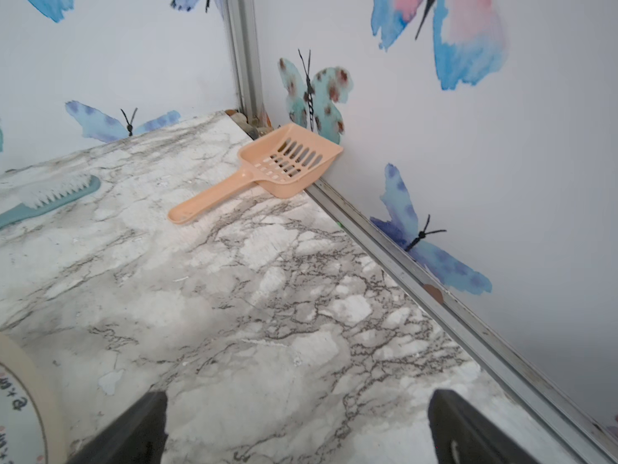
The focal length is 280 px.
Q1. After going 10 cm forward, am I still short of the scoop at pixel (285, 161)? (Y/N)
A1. Y.

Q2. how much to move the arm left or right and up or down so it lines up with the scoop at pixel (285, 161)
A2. Left 1.3 cm, up 2.5 cm.

